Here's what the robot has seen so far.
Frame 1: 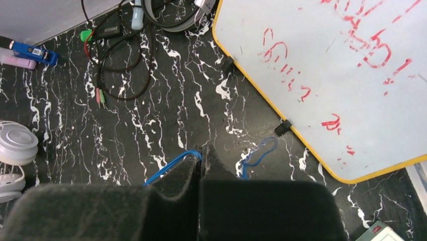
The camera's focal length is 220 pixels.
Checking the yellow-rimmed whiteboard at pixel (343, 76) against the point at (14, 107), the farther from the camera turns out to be the point at (14, 107).
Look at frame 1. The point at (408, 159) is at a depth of 24 centimeters.
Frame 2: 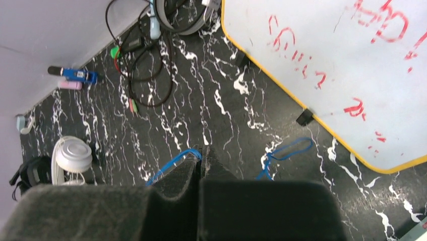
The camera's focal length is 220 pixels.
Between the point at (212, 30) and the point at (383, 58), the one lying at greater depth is the point at (212, 30).
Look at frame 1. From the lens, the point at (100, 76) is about 51 centimeters away.
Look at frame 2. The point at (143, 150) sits 52 centimeters from the camera.
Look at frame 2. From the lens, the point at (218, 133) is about 43 centimeters away.
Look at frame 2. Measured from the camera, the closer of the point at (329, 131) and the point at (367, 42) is the point at (367, 42).
